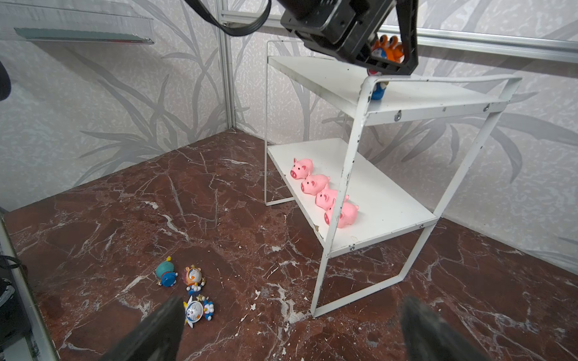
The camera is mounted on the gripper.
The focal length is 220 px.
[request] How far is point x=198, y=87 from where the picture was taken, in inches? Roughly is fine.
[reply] 34 inches
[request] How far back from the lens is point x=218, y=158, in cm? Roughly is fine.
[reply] 77 centimetres
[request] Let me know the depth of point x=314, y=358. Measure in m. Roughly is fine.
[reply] 0.33 metres
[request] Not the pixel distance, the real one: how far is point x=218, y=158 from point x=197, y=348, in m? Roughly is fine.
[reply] 0.55 metres
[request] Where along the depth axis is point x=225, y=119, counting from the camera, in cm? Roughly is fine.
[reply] 101 centimetres
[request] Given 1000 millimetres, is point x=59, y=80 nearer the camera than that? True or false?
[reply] True
